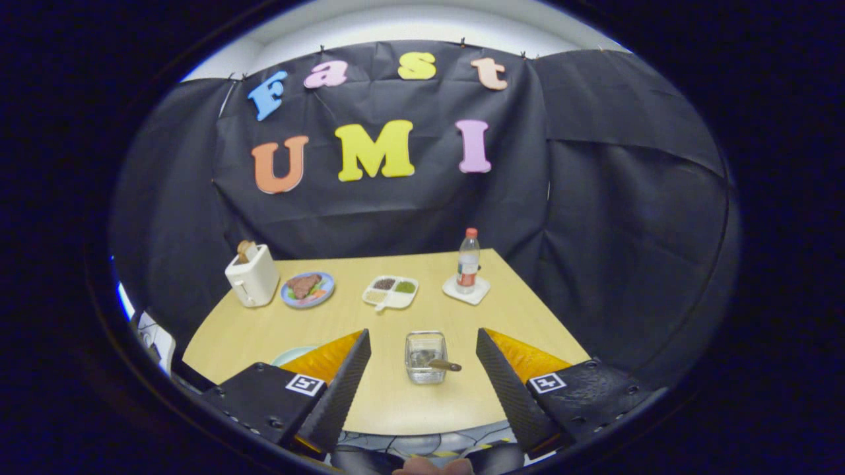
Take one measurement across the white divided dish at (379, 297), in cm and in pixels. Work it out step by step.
True size ≈ 16.3 cm
Edge pixels: (363, 293), (416, 293)
Size in pixels = 416 - 363 = 53 px
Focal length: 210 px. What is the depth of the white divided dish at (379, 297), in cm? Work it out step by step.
Distance from the camera = focal length × true size / size in pixels = 210 × 16.3 / 53 = 64.6 cm
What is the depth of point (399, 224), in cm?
98.9
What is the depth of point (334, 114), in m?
0.716
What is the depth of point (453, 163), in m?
0.904
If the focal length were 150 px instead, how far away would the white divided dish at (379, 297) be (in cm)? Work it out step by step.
Distance from the camera = focal length × true size / size in pixels = 150 × 16.3 / 53 = 46.1 cm
